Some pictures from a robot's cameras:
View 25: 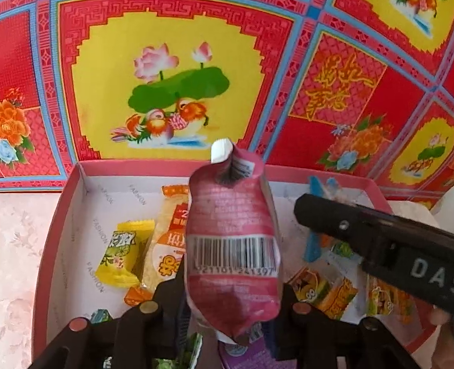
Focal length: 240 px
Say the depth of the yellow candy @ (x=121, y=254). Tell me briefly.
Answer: Around 13.2 centimeters.
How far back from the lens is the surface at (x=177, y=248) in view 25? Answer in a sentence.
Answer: I'd estimate 14.3 centimeters.
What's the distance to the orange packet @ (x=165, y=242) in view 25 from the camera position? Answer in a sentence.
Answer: The depth is 14.5 centimeters.
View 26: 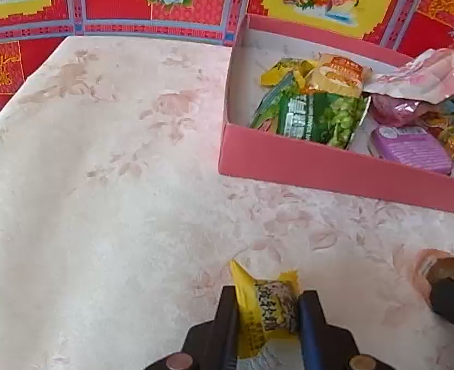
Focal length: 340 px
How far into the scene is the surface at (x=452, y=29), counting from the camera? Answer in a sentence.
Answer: The depth is 24.3 centimeters.
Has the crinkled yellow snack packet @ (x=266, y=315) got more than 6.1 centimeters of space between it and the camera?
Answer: Yes
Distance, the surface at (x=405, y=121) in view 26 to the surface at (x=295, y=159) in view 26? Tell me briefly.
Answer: roughly 9.3 centimeters
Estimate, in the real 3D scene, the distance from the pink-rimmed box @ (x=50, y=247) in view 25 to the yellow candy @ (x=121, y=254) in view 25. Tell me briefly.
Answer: ~4.8 centimeters
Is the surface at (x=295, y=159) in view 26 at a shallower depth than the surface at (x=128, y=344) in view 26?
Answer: No
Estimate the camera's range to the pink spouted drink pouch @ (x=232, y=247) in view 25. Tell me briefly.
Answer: 7.9 centimeters from the camera.
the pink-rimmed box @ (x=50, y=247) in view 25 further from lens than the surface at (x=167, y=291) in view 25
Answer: Yes
